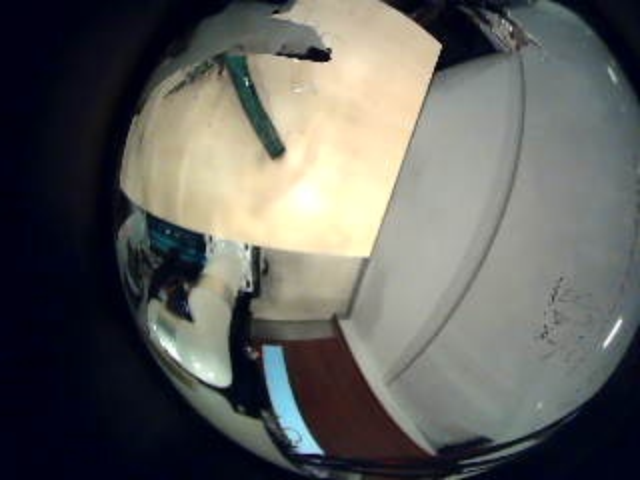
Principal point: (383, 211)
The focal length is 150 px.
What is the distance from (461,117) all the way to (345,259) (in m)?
1.327

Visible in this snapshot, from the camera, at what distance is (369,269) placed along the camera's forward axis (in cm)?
122.5

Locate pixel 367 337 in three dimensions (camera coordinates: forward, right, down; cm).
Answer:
(108.1, -15.3, 111.6)

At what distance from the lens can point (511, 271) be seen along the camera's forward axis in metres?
0.439

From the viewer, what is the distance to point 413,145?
1.045m

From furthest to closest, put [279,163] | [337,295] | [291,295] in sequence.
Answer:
[337,295], [291,295], [279,163]

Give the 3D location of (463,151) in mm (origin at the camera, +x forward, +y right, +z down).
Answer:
(708, 418, -322)

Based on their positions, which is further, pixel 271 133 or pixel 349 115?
pixel 349 115

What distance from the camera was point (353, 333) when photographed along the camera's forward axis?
120.4cm

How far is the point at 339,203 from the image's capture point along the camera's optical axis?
0.335 m

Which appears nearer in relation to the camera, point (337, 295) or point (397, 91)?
point (397, 91)

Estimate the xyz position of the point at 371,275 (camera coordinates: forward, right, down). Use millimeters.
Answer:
(1187, -110, 528)

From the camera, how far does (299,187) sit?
0.281 meters

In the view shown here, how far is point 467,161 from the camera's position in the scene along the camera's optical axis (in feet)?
2.236

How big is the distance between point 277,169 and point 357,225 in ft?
0.732

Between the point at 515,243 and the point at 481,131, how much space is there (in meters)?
0.563

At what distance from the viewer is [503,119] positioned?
530 millimetres

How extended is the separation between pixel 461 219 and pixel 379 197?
486mm

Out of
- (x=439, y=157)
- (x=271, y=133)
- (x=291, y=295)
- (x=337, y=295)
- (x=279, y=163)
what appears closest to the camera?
(x=271, y=133)

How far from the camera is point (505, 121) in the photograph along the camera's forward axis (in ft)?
1.714

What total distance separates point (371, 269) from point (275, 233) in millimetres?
1028

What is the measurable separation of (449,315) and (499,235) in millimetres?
450
